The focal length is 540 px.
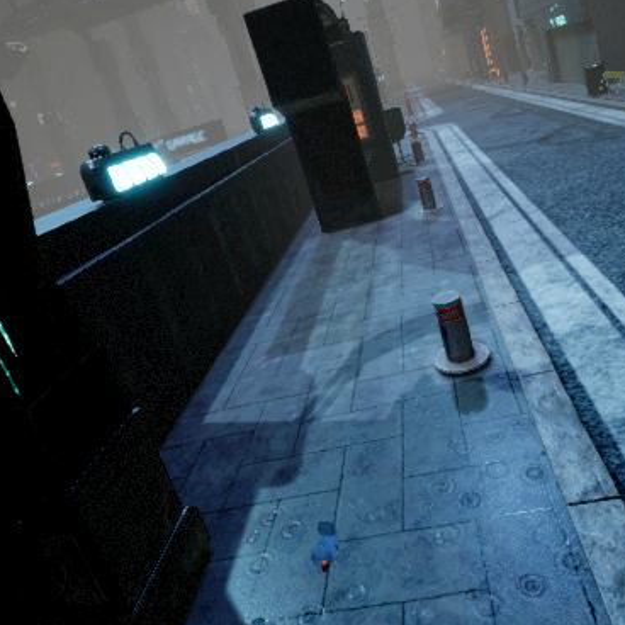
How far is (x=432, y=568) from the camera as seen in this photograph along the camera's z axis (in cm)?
295

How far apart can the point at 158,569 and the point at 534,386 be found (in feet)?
8.65

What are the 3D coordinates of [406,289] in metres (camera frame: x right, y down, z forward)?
(1.11, -0.30, 6.30)

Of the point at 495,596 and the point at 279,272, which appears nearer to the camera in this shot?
the point at 495,596

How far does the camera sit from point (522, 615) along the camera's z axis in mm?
2574

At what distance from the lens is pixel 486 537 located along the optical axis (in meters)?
2.99

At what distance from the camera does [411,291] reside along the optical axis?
6.21 m

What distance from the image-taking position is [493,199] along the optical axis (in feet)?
28.0

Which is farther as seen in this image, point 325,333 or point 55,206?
point 55,206

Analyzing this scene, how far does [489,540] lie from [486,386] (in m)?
1.39

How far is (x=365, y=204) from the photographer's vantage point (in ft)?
30.7

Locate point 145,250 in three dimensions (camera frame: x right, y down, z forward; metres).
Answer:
(-1.57, -0.62, 5.23)

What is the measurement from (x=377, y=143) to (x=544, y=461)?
10.1m

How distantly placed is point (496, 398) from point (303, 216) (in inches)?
314

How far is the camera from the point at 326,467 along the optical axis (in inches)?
155

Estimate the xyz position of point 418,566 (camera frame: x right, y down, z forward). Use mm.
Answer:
(560, 1276, 2988)

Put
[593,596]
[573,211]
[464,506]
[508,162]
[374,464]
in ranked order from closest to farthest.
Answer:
1. [593,596]
2. [464,506]
3. [374,464]
4. [573,211]
5. [508,162]

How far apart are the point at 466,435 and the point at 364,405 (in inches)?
37.6

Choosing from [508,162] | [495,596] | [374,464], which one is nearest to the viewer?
[495,596]

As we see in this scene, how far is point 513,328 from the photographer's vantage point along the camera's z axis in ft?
15.4

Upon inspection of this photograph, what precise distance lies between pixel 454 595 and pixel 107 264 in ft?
11.5

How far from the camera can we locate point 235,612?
10.3ft

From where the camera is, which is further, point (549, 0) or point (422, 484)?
point (549, 0)
